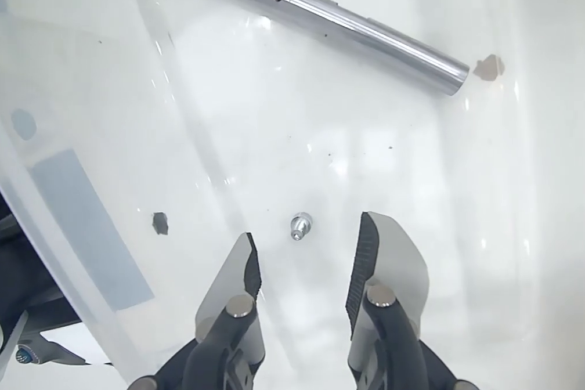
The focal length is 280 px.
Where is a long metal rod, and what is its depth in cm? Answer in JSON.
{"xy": [311, 15], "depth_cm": 12.7}
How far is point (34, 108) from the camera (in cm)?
16.8
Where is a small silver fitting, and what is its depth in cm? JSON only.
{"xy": [299, 224], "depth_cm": 17.5}
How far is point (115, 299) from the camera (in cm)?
21.5
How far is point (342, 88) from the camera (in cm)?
14.6
